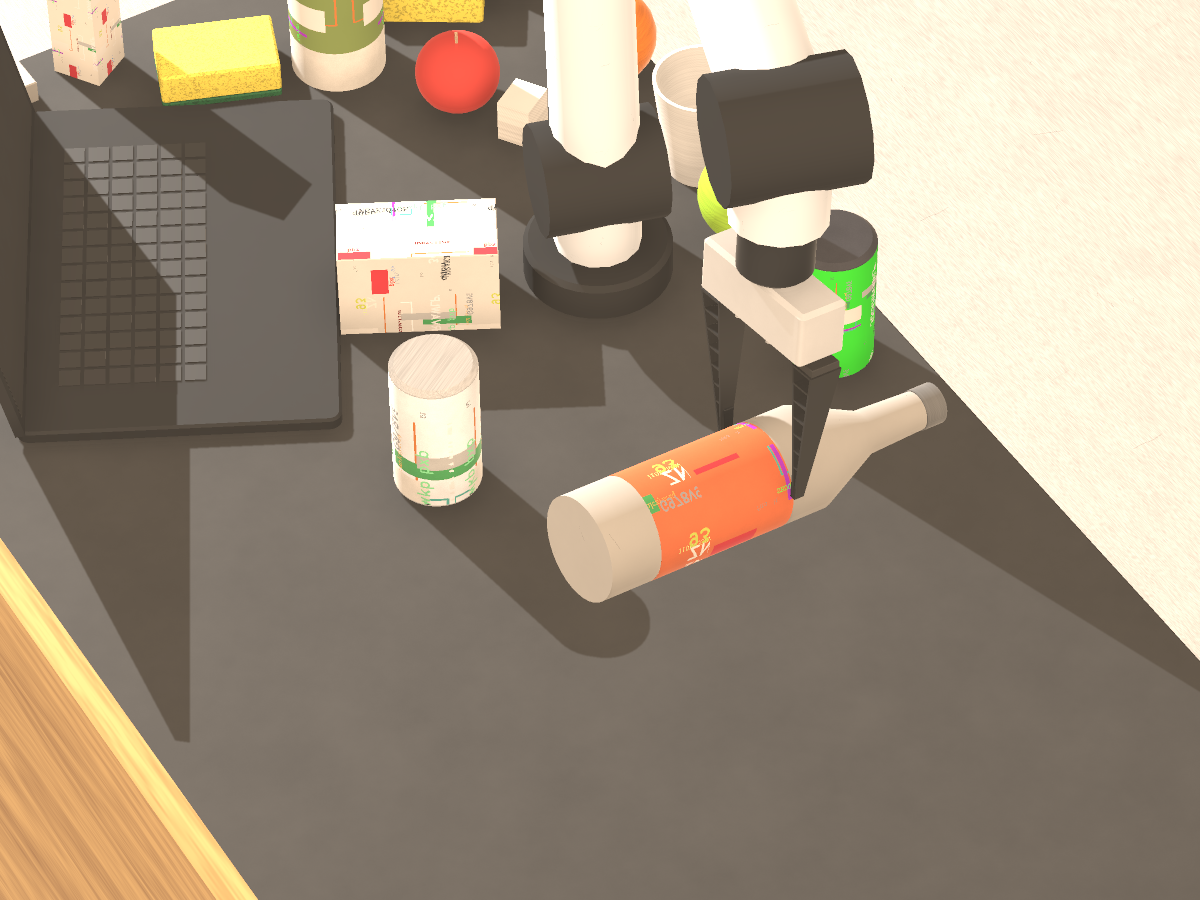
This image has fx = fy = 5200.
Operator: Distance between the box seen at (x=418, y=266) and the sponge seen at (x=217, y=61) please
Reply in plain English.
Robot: Around 0.32 metres, point to point.
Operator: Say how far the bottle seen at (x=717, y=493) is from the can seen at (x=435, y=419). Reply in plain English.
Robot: That's roughly 0.36 metres.
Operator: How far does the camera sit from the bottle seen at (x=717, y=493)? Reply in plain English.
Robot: That's 3.47 metres.
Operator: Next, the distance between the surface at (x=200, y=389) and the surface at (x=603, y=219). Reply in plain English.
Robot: ~0.33 metres
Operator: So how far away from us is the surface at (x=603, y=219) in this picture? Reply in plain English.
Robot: About 3.92 metres from the camera.
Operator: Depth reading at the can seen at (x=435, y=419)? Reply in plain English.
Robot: 3.77 metres, roughly.
